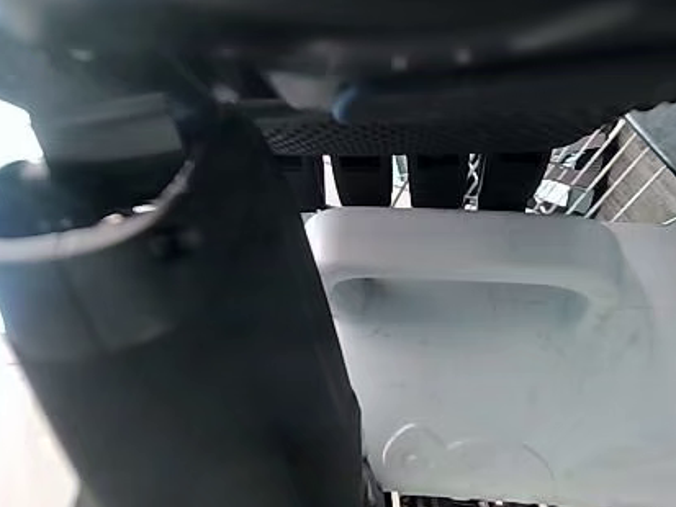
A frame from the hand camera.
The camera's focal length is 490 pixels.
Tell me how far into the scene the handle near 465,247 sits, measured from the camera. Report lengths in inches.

3.5 inches

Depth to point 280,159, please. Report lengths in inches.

4.5 inches

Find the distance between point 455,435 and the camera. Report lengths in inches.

3.8 inches

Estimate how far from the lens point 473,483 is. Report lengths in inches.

3.9 inches

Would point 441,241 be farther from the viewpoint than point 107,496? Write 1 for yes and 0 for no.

1

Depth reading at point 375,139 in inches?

3.1 inches

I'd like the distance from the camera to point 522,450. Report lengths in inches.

3.7 inches

